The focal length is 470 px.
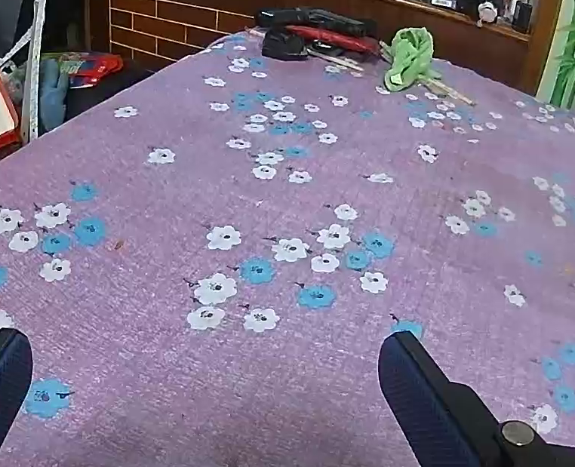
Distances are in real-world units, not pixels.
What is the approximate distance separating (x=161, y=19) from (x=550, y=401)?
1.167 metres

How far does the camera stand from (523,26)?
0.821m

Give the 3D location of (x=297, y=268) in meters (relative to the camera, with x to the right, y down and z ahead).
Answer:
(0.007, 0.023, 0.297)

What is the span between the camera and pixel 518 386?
246mm

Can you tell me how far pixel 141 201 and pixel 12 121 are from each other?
609mm

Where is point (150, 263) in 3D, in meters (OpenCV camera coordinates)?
(-0.084, 0.019, 0.276)

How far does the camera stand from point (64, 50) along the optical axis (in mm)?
1207

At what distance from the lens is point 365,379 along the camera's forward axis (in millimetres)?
239

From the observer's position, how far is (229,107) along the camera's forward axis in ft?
1.559

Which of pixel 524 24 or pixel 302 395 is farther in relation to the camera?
pixel 524 24

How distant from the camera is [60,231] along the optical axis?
281 millimetres

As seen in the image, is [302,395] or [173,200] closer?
[302,395]

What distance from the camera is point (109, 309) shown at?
0.242 m

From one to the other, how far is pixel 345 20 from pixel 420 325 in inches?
21.35

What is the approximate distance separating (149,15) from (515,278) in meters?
1.109

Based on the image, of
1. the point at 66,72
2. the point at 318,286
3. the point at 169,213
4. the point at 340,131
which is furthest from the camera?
the point at 66,72

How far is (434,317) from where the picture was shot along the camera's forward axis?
11.13 inches

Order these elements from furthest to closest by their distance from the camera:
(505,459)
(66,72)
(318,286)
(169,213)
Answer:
(66,72)
(169,213)
(318,286)
(505,459)

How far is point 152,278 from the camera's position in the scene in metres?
0.267

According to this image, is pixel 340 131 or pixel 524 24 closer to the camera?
pixel 340 131

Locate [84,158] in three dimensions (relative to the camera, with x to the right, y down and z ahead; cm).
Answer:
(-16.4, -6.0, 34.7)

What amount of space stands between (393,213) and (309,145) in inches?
4.59

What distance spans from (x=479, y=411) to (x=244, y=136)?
37.6 centimetres
